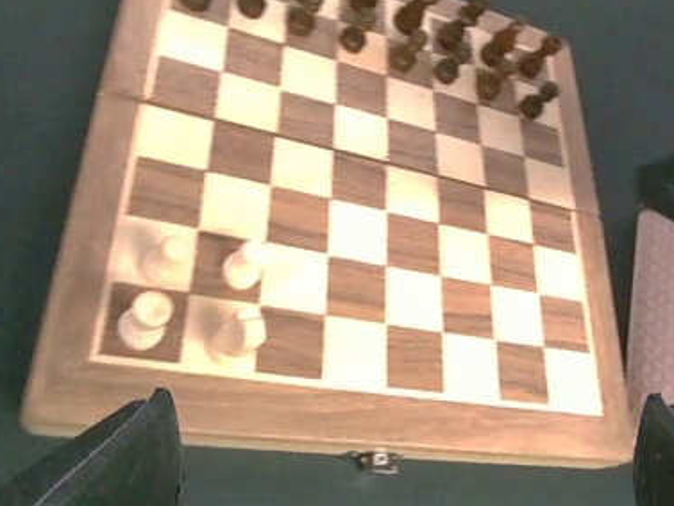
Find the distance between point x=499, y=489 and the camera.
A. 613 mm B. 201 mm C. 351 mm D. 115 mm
C
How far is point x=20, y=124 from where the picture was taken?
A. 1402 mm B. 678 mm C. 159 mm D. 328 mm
D
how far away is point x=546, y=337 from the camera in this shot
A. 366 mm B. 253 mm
A
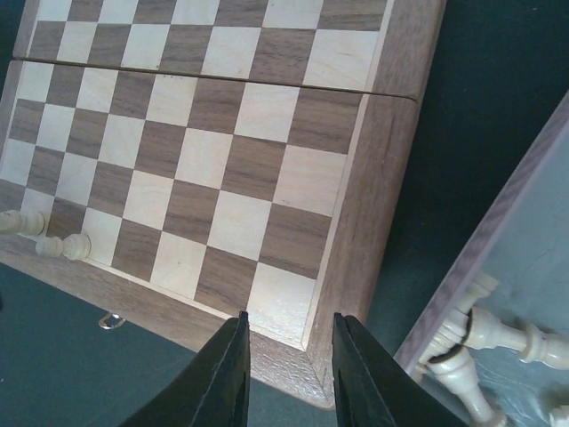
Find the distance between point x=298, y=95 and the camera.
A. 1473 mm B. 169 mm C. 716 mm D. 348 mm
B
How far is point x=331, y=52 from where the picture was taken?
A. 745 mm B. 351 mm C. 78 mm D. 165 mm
D
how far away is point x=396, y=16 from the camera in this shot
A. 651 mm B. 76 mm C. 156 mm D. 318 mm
C
